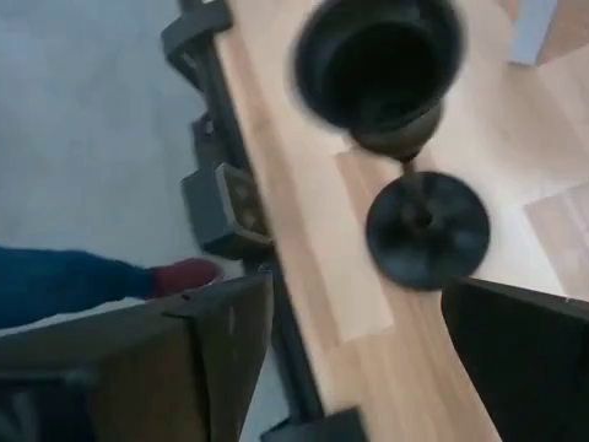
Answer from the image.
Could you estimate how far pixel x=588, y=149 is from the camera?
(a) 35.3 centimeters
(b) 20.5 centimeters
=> b
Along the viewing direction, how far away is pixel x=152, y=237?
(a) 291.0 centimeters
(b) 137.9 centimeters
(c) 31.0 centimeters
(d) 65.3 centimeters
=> b
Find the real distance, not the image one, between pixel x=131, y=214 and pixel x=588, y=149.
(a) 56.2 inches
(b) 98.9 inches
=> a
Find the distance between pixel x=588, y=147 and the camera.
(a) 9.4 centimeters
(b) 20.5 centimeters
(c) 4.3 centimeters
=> b
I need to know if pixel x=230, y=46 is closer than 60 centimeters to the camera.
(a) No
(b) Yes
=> b
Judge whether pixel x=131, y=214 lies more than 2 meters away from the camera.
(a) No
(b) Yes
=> a
